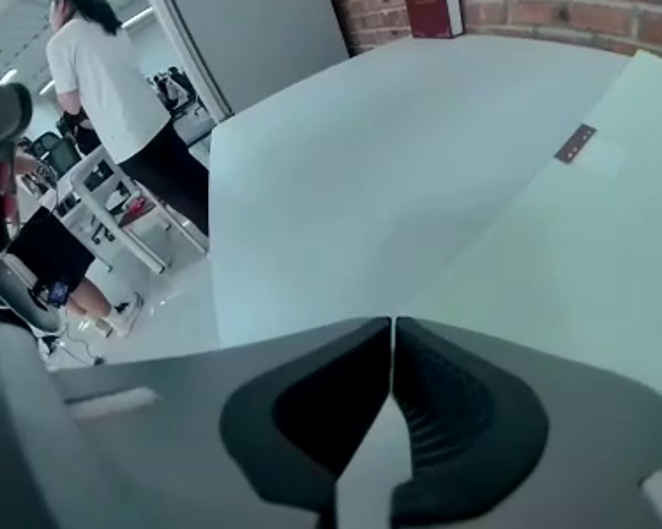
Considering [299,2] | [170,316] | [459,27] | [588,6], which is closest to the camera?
[588,6]

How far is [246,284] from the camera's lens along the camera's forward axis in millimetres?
219

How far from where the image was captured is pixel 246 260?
236mm

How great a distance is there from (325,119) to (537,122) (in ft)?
0.926

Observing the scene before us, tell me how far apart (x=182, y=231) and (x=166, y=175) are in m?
0.439

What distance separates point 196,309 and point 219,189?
1176 millimetres

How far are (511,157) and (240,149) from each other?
0.386 metres

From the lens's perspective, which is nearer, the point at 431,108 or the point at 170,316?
the point at 431,108

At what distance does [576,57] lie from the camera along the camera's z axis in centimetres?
19.8

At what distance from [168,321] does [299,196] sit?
1.438 meters

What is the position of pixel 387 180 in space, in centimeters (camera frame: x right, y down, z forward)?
(4.8, -7.2, 22.0)

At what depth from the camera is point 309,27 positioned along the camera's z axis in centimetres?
69.0

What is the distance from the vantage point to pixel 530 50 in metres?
0.253

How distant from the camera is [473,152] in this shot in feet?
0.638

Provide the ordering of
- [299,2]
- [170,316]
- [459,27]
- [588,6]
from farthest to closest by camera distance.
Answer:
[170,316] → [299,2] → [459,27] → [588,6]

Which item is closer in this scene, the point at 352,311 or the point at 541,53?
the point at 352,311

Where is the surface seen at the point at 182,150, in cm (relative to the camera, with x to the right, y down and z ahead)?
(-69.3, -46.7, 110.3)

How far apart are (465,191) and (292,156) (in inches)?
8.69

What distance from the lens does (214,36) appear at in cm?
62.5

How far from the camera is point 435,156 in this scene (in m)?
0.212

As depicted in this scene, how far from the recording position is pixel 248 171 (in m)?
0.338

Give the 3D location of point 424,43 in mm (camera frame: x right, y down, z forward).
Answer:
(189, -483, 427)

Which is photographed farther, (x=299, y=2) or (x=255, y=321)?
(x=299, y=2)
